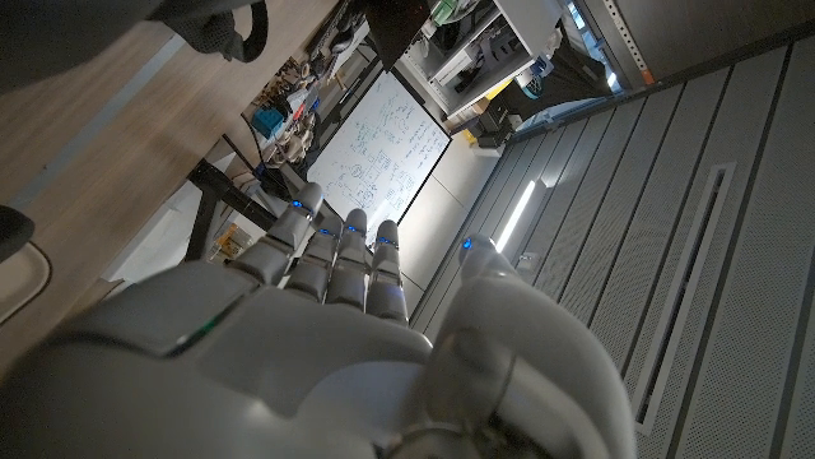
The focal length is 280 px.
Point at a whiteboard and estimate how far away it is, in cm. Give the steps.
Location: (358, 184)
Edges: (340, 128), (418, 188)
Span in the image = √((418 − 340)² + (188 − 128)²) = 98 px
Real span ≈ 77.7 cm
Distance = focal length × real span ÷ span in the image = 280 × 77.7 ÷ 98 = 222.0 cm
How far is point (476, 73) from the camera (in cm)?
234.5
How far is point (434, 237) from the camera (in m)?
2.85
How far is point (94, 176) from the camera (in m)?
0.29
